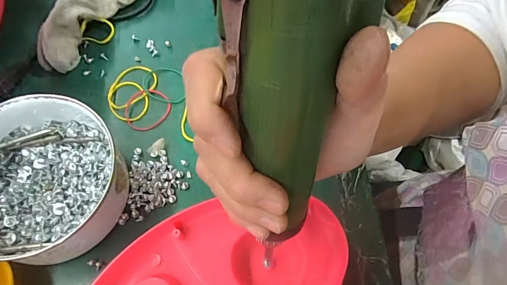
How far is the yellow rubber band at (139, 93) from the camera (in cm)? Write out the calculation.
Edge pixels: (141, 65), (120, 120)
True size ≈ 6.3 cm
Apparent size = √((141 − 120)² + (120 − 65)²) = 59 px
Focal length ≈ 340 px
Distance = focal length × true size / apparent size = 340 × 6.3 / 59 = 36.3 cm
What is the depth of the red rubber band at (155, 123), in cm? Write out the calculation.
Edge pixels: (125, 109), (171, 109)
True size ≈ 4.9 cm
Apparent size = 171 − 125 = 46 px
Distance = focal length × true size / apparent size = 340 × 4.9 / 46 = 36.2 cm
